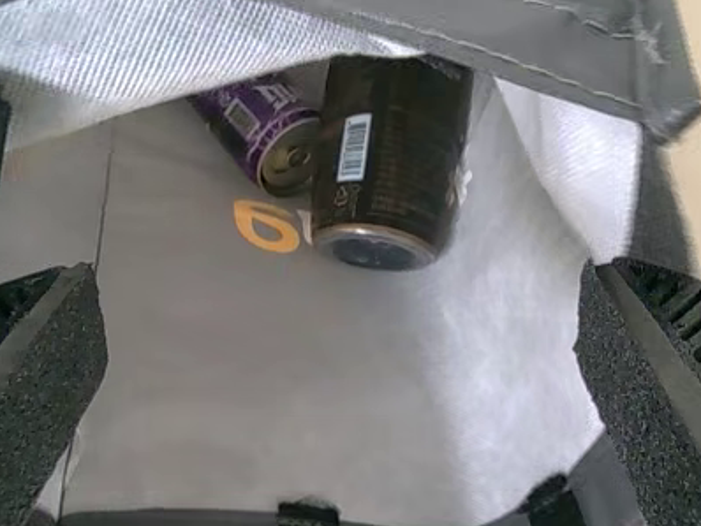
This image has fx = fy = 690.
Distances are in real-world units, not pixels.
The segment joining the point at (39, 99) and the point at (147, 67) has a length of 2.6 cm.
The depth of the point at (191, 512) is 24.7 cm.
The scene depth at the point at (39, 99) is 15.2 cm.
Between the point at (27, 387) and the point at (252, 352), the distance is 21.1 cm.
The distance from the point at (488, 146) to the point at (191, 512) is 20.3 cm.
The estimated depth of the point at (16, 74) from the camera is 14.9 cm.
